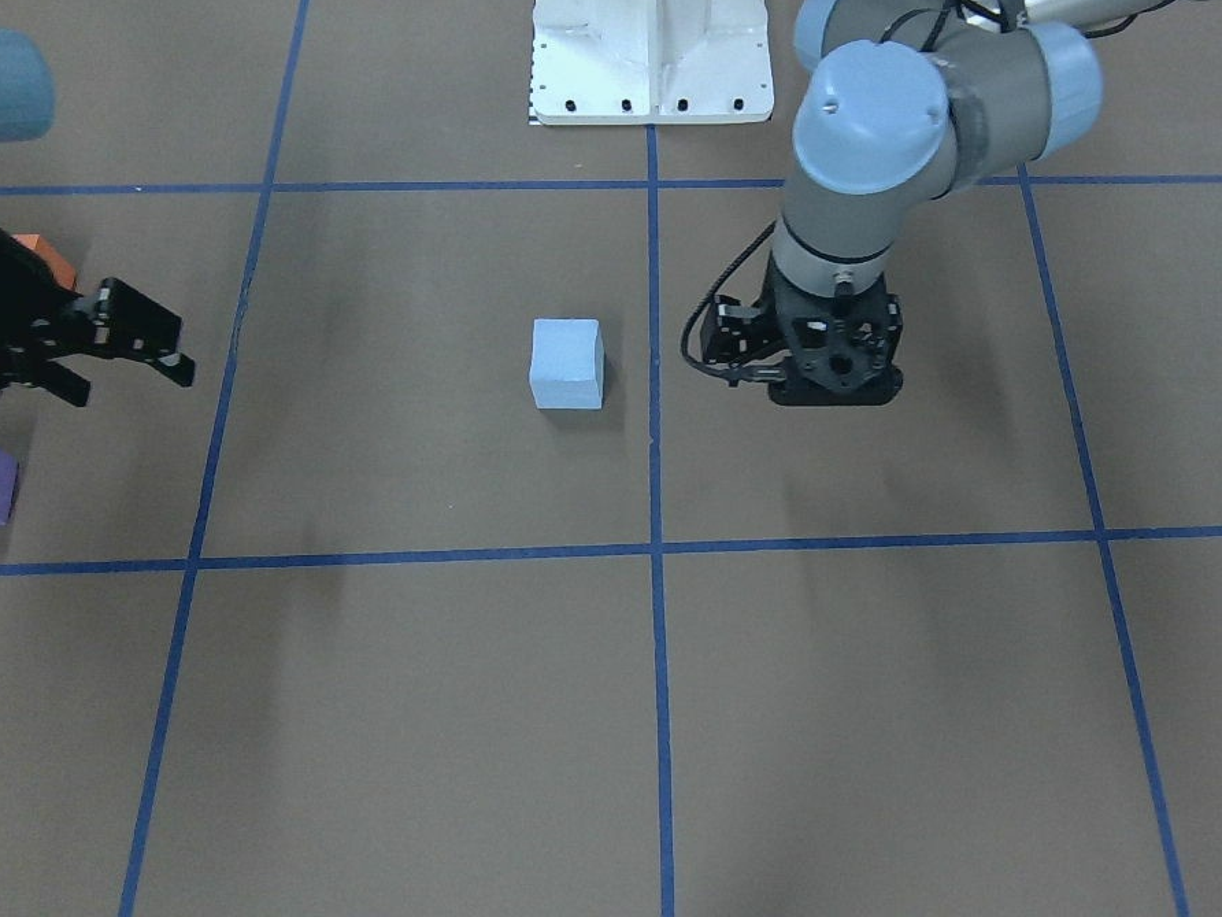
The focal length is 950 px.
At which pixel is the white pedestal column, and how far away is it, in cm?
(630, 26), 99.8 cm
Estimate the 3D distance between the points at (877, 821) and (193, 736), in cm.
54.8
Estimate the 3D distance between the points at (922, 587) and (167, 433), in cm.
69.2
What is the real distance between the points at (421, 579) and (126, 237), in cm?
47.7
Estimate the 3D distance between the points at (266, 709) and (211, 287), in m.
0.417
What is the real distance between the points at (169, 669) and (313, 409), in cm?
24.9
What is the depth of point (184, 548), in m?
0.816
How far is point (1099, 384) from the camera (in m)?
0.924
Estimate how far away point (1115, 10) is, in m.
0.701
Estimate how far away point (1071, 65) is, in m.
0.544
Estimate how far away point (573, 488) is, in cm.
85.1
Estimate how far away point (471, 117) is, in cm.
102.0
